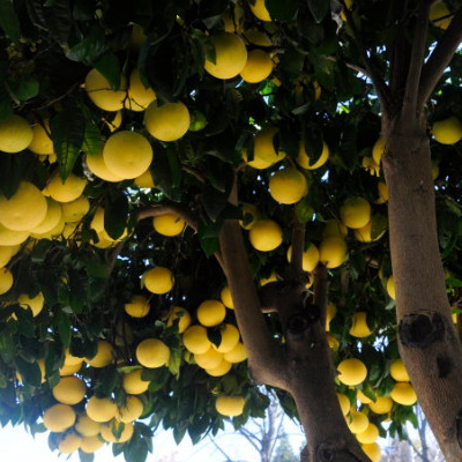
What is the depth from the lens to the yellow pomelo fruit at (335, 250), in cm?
204.5
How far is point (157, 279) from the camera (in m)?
2.08
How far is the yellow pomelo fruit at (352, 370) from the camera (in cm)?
225.2
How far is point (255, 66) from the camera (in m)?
1.48
